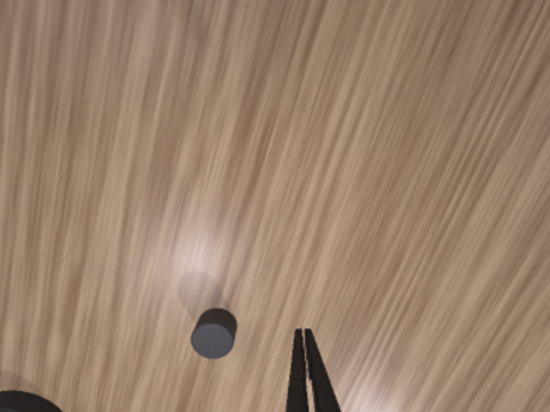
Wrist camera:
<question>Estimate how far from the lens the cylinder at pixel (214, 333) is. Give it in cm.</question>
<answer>20.9 cm</answer>
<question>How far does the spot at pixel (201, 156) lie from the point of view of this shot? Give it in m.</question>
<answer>0.210 m</answer>
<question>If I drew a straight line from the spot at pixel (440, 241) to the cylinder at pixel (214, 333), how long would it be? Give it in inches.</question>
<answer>7.4 in</answer>
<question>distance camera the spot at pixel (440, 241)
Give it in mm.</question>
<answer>219 mm</answer>
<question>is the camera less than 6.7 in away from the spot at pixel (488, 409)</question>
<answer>No</answer>
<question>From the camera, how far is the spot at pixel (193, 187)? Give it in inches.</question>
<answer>8.4 in</answer>
